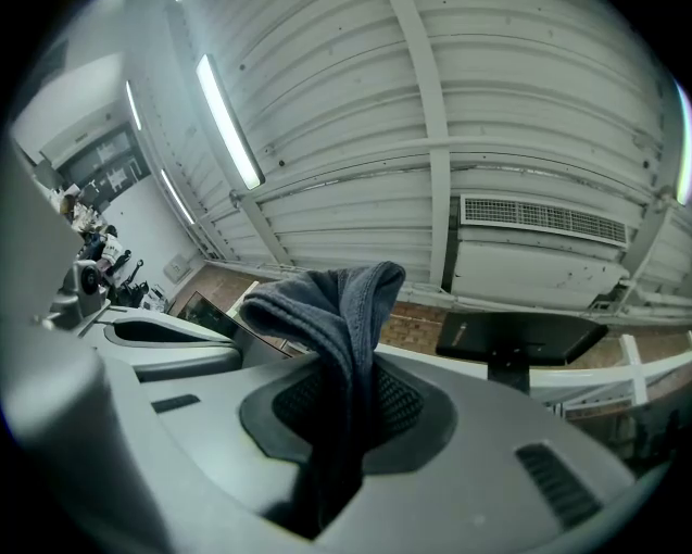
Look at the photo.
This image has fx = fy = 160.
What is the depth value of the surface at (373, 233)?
Roughly 143.1 cm.
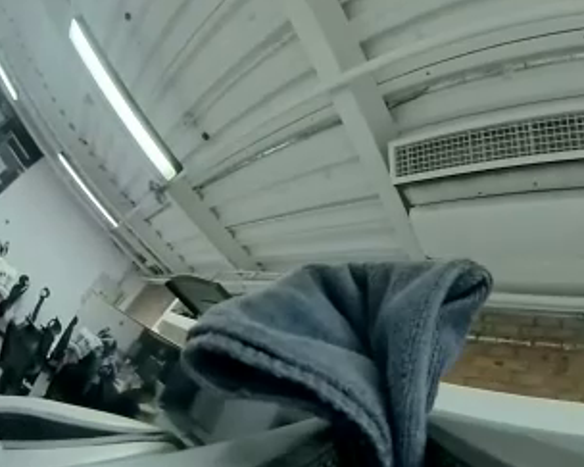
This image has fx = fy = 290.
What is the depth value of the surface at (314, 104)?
Roughly 142.2 cm.
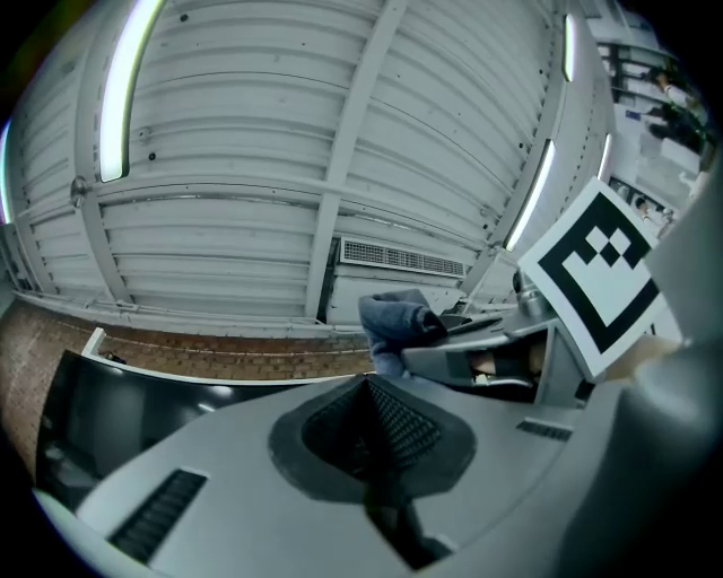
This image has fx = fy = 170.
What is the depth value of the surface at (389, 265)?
Roughly 119.6 cm.
